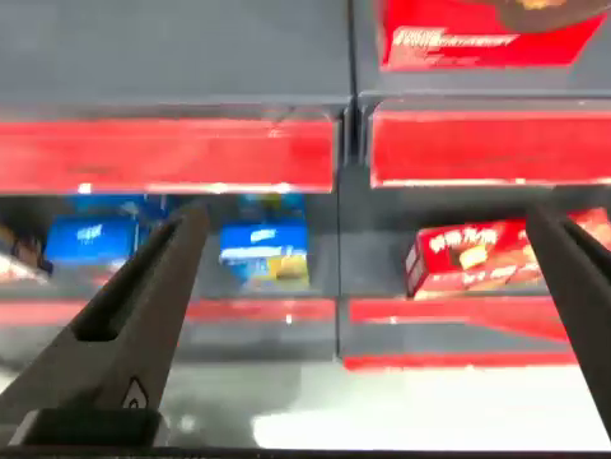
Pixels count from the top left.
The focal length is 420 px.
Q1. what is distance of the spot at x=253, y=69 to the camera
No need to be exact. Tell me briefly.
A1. Around 21 cm.

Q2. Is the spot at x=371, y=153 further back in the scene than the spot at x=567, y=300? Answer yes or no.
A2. yes

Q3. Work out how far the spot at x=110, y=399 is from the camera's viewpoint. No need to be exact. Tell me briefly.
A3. 7 cm.

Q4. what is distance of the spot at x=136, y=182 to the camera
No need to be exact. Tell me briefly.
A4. It's roughly 23 cm from the lens.

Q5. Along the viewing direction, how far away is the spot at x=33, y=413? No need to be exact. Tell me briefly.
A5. 6 cm, roughly.

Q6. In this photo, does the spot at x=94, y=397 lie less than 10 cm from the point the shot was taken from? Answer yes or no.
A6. yes

